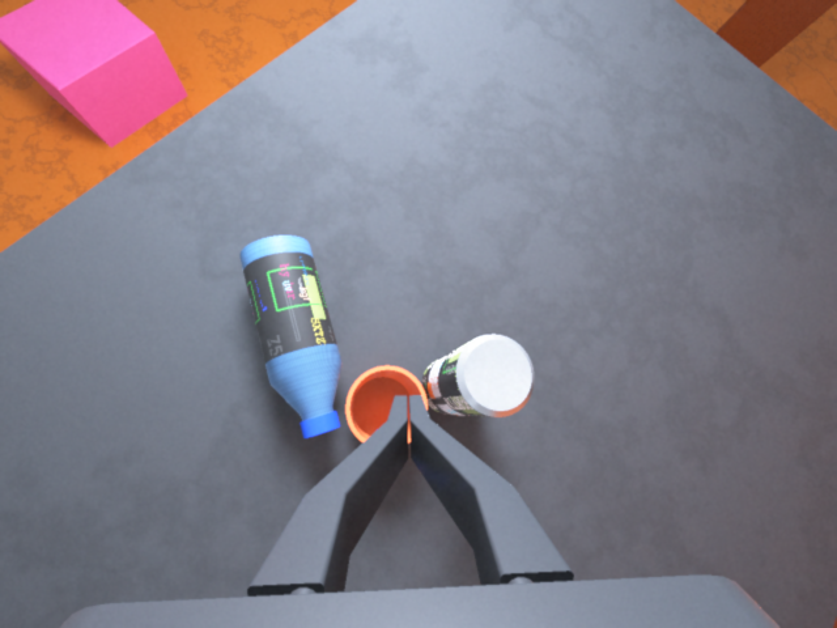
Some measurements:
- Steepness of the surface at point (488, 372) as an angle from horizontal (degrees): 0
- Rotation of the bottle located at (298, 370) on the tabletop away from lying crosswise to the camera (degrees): 72
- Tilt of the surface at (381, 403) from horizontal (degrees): 0
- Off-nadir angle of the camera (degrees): 17
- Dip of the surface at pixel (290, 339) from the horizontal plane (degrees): 6
